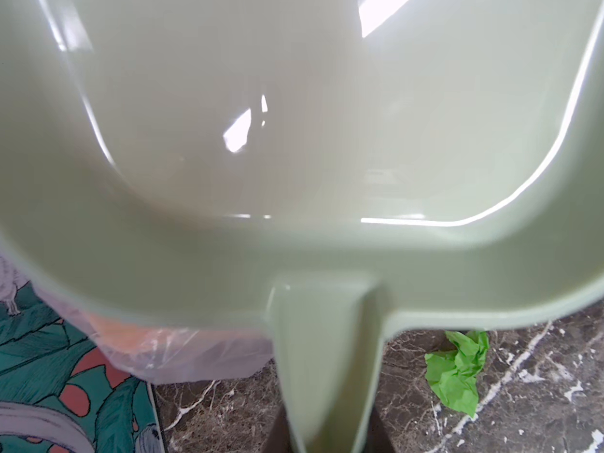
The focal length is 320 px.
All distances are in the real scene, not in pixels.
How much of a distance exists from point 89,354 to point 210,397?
8.59 inches

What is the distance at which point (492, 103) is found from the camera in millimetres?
63

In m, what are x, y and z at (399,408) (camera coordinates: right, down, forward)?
(0.109, 0.190, 0.353)

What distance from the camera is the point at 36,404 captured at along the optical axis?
1.458ft

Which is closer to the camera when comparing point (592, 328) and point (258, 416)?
point (592, 328)

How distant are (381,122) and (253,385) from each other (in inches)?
17.43

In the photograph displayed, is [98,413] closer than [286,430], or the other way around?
[286,430]

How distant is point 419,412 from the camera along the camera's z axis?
34.2cm

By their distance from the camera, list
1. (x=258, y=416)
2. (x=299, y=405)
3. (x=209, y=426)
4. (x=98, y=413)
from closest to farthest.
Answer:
(x=299, y=405) < (x=258, y=416) < (x=209, y=426) < (x=98, y=413)

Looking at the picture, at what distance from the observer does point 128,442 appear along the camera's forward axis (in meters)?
0.504

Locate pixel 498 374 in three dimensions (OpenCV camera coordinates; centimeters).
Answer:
(20.3, 14.3, 31.7)

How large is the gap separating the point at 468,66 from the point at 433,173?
20mm

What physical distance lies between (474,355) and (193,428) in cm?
38.8

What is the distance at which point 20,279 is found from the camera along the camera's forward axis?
1.702 feet

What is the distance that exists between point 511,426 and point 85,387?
562 millimetres

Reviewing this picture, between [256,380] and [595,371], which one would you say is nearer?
[595,371]

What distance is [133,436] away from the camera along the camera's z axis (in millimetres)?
516

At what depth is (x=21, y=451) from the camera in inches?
15.97

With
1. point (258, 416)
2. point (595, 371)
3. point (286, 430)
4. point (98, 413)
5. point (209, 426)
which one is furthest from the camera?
point (98, 413)

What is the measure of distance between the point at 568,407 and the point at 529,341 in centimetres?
6.1

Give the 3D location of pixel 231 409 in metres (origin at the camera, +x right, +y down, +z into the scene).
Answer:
(-0.095, 0.234, 0.448)

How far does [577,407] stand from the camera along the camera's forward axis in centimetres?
28.2

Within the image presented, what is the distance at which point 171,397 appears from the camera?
0.500 meters
